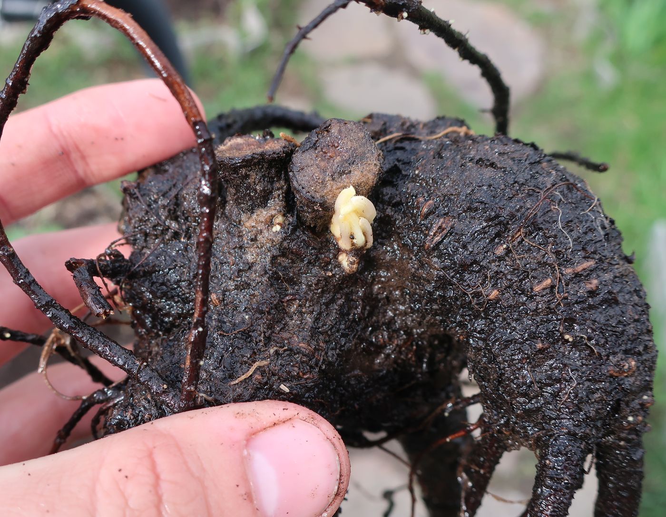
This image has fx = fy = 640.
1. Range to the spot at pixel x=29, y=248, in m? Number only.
0.183
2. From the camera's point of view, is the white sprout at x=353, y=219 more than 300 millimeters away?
nope
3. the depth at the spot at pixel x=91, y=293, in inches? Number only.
5.0
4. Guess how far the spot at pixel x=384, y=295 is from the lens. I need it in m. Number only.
0.138
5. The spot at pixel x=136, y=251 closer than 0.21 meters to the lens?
yep
